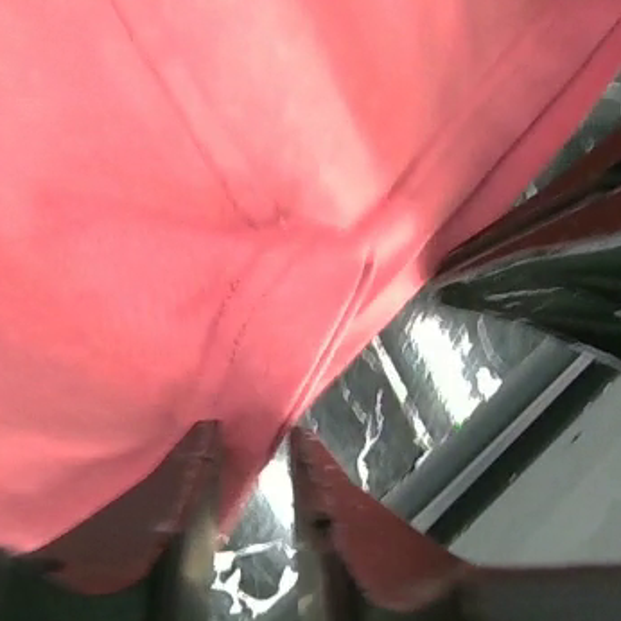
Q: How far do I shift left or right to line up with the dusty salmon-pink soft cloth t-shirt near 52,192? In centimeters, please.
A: Approximately 4.7 cm to the left.
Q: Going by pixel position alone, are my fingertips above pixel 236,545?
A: Yes.
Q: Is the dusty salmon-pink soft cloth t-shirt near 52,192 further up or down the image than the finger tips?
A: In the image, the dusty salmon-pink soft cloth t-shirt near 52,192 appears further up.
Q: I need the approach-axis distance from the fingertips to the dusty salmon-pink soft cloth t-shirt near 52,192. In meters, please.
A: It's 0.051 m.
